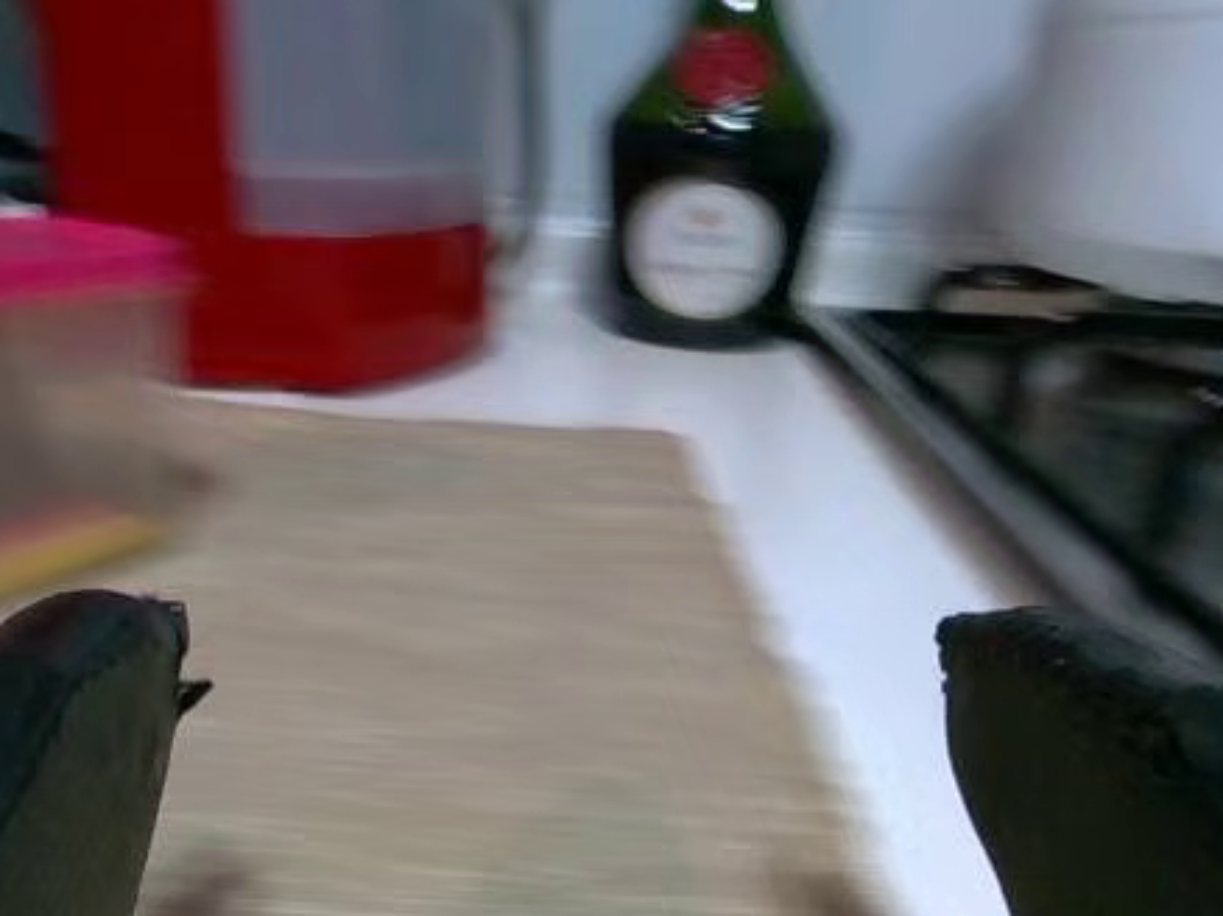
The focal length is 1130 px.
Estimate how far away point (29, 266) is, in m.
0.204
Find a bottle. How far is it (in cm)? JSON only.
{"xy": [721, 138], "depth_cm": 44.4}
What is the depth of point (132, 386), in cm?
23.1
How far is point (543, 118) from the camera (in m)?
0.533
